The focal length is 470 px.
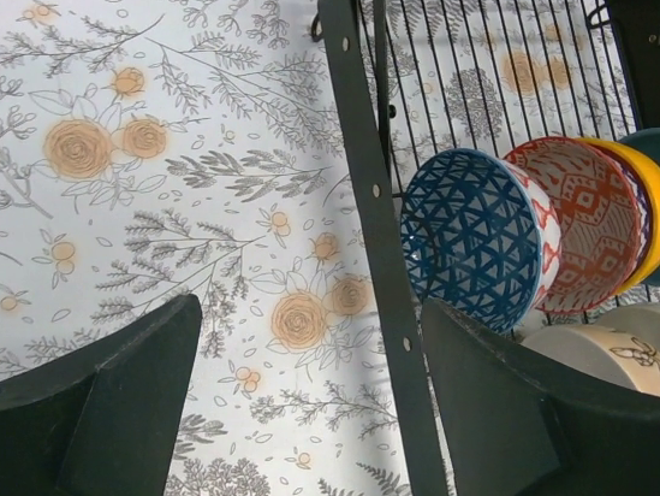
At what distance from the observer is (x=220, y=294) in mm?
311

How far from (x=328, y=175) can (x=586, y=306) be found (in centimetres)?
19.0

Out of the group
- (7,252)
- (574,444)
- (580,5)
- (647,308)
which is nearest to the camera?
(574,444)

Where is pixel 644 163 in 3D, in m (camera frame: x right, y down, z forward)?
(0.195, -0.053, 0.296)

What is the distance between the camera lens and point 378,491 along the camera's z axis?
0.331 m

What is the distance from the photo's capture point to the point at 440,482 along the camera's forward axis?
270 mm

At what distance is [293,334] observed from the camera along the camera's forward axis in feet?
1.062

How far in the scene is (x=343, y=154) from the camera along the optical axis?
350 mm

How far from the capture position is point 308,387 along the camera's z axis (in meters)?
0.323

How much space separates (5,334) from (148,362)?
8.81 inches

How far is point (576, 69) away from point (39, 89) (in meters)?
0.436

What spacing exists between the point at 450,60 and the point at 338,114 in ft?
0.423

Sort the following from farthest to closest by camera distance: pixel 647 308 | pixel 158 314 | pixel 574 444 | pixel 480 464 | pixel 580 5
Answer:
pixel 580 5 → pixel 647 308 → pixel 158 314 → pixel 480 464 → pixel 574 444

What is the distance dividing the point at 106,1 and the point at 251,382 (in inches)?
10.66

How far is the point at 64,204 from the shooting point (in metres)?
0.286

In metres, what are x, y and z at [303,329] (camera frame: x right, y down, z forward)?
(-0.018, 0.056, 0.326)

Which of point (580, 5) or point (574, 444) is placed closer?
point (574, 444)

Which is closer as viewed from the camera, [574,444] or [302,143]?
[574,444]

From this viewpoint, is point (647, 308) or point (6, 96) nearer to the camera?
point (6, 96)

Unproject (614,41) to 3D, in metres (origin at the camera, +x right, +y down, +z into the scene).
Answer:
(0.253, -0.183, 0.423)

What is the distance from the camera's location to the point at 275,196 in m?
0.330

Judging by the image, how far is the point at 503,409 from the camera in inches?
3.48

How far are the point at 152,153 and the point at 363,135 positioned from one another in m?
0.139
